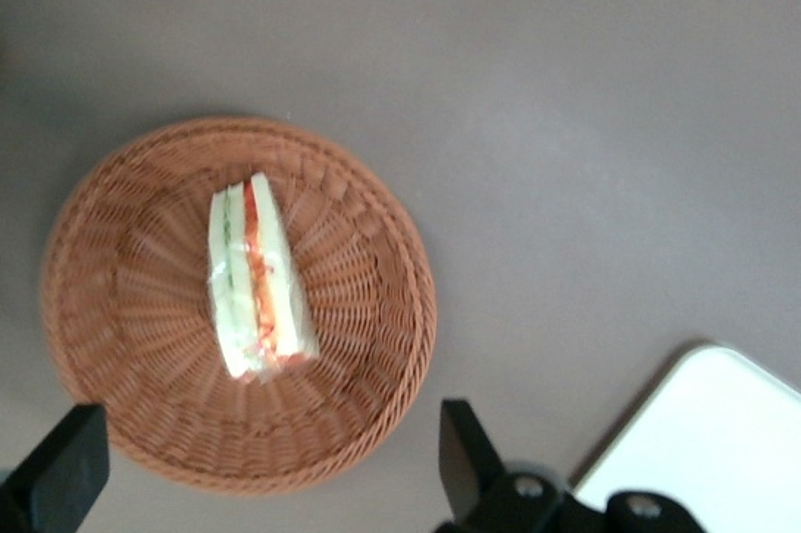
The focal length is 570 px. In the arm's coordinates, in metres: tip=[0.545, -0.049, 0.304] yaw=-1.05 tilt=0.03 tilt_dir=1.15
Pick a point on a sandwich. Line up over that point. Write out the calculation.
Sandwich: at (257, 281)
Spot straight below the gripper: (335, 235)
Offset right in the image: about -0.049 m
Offset up in the image: about -0.017 m
Image right, in the arm's axes = (cos(yaw), sin(yaw)) = (cos(-1.05), sin(-1.05)) = (0.498, -0.867)
Image up, in the arm's axes = (-sin(yaw), cos(yaw)) = (0.867, 0.498)
Move = offset right * image right + offset up * image up = -0.049 * (0.498, -0.867) + (-0.017) * (0.867, 0.498) = (-0.039, 0.034) m
Target = tip + move = (0.545, -0.049) + (-0.039, 0.034) = (0.506, -0.015) m
Distance to move = sqrt((-0.039)^2 + 0.034^2) = 0.052 m
Lined up already (within 0.02 m)? 0.052 >= 0.02, so no
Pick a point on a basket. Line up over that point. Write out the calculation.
Basket: at (357, 376)
Spot straight below the gripper: (335, 235)
Offset right in the image: about 0.017 m
Offset up in the image: about -0.119 m
Image right, in the arm's axes = (cos(yaw), sin(yaw)) = (cos(-1.05), sin(-1.05)) = (0.498, -0.867)
Image up, in the arm's axes = (-sin(yaw), cos(yaw)) = (0.867, 0.498)
Move = offset right * image right + offset up * image up = 0.017 * (0.498, -0.867) + (-0.119) * (0.867, 0.498) = (-0.095, -0.074) m
Target = tip + move = (0.545, -0.049) + (-0.095, -0.074) = (0.450, -0.123) m
Distance to move = sqrt((-0.095)^2 + (-0.074)^2) = 0.120 m
Lined up already (within 0.02 m)? 0.120 >= 0.02, so no
